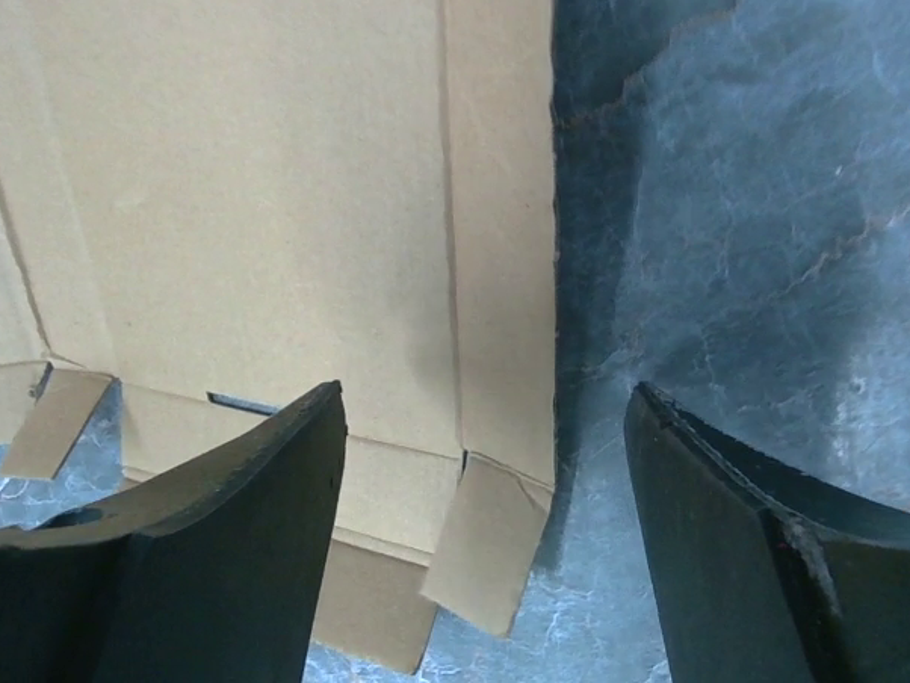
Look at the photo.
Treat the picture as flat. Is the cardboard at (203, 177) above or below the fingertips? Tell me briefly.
In the picture, the cardboard at (203, 177) is above the fingertips.
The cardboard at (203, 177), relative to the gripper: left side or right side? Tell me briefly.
The cardboard at (203, 177) lies to the gripper's left.
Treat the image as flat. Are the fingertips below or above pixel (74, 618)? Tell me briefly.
The fingertips appear above pixel (74, 618) in the image.
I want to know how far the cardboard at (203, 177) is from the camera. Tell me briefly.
The cardboard at (203, 177) has a depth from the camera of 7.0 inches.
